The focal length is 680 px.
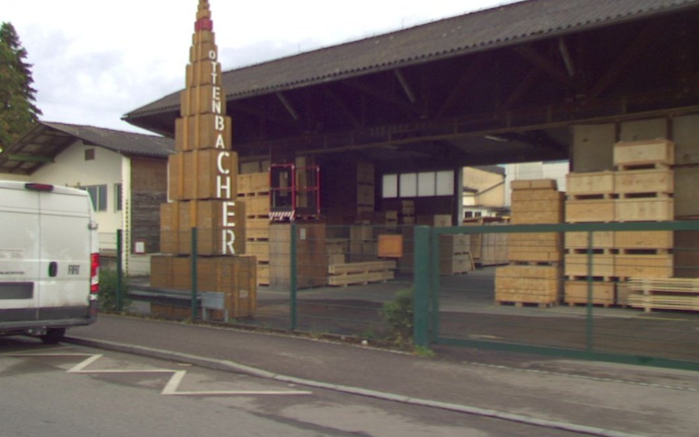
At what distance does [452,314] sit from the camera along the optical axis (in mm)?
9313

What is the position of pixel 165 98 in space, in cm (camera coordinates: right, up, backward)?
(-602, 380, -2186)

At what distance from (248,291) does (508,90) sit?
8.83 m

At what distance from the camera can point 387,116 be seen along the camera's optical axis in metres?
20.1

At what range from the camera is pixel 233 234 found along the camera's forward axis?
13.4 meters

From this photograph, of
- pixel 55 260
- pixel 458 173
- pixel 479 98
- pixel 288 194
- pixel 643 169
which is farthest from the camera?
pixel 458 173

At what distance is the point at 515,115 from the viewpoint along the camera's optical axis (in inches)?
679

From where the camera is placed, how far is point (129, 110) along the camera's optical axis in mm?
21645

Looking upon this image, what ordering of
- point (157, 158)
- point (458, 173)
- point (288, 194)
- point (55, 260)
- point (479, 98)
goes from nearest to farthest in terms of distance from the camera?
point (55, 260) < point (479, 98) < point (288, 194) < point (157, 158) < point (458, 173)

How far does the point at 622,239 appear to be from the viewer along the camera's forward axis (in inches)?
587

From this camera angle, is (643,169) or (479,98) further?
(479,98)

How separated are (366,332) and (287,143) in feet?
42.0

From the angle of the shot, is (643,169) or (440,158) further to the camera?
(440,158)

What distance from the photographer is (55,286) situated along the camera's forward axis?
32.7 feet

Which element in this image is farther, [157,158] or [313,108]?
[157,158]

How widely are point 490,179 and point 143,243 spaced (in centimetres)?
3762

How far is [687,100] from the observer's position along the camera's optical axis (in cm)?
1488

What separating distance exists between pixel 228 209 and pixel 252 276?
55.2 inches

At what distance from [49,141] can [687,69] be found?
27394 millimetres

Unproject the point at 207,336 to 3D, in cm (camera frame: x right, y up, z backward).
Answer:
(-224, -180, -1046)

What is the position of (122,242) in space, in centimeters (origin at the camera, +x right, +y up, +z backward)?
(-481, -49, -1403)

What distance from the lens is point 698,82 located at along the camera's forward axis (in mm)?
14754

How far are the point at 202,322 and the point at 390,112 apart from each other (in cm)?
1013
